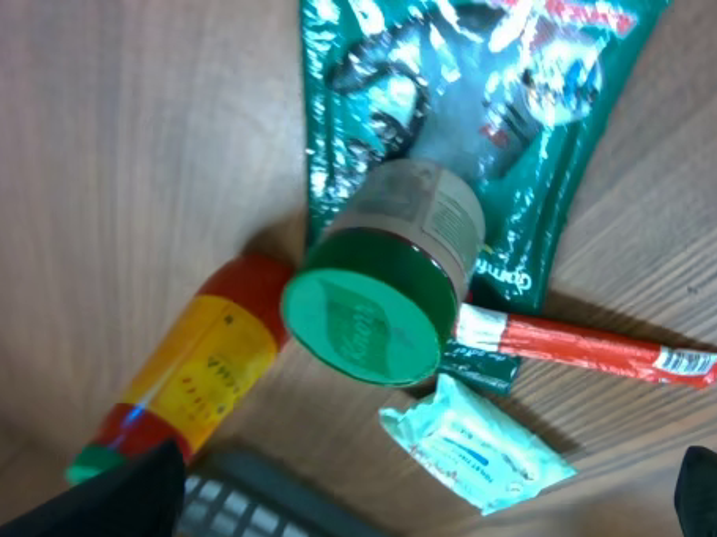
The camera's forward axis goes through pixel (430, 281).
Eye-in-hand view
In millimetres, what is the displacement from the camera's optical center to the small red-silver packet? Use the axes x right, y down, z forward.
(48, 28, 272)

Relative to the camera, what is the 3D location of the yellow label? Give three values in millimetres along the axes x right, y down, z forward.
(-112, 37, 268)

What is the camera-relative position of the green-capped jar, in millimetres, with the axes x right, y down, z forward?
(-18, 2, 178)

